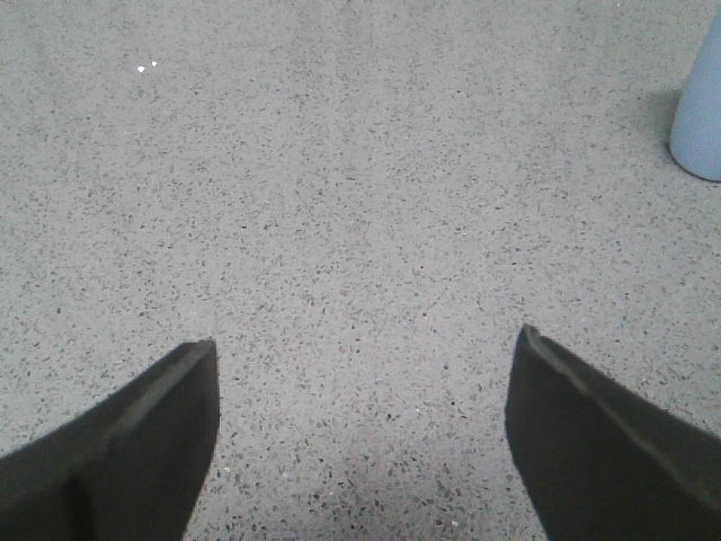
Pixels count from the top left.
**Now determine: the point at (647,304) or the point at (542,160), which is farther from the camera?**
the point at (542,160)

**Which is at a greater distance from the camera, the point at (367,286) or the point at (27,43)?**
the point at (27,43)

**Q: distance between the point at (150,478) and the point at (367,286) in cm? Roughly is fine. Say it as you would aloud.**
twenty-five centimetres

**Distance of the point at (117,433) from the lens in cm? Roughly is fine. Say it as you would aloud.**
eight centimetres

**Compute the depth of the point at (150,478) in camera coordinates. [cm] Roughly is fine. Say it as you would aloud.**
eight centimetres

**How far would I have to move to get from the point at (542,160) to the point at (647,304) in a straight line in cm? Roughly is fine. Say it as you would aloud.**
twelve centimetres

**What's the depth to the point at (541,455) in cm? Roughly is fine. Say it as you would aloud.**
ten centimetres

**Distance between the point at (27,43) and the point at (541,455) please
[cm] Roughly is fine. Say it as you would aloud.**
fifty-four centimetres

